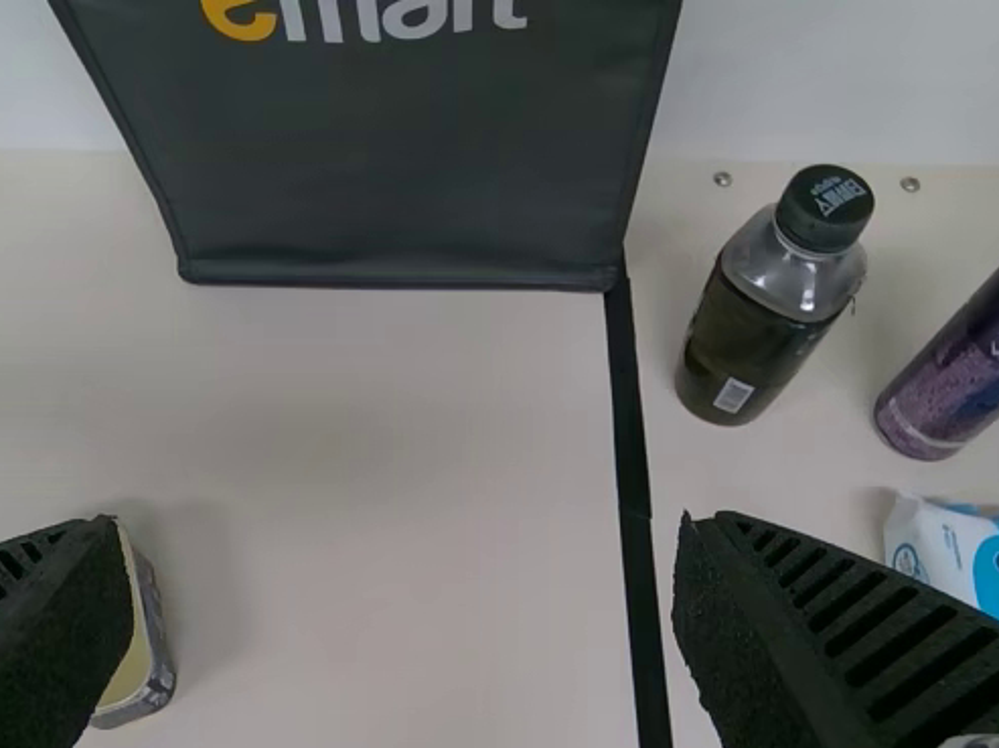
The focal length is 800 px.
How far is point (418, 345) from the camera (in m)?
0.530
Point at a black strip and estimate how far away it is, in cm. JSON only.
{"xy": [647, 588], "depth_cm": 46.0}
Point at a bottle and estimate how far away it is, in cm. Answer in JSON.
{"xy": [771, 305], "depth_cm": 40.4}
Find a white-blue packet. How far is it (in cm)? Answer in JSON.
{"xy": [983, 576], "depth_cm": 42.2}
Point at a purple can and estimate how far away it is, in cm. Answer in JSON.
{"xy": [995, 347], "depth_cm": 40.4}
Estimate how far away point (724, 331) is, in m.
0.437
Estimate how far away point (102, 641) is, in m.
0.105
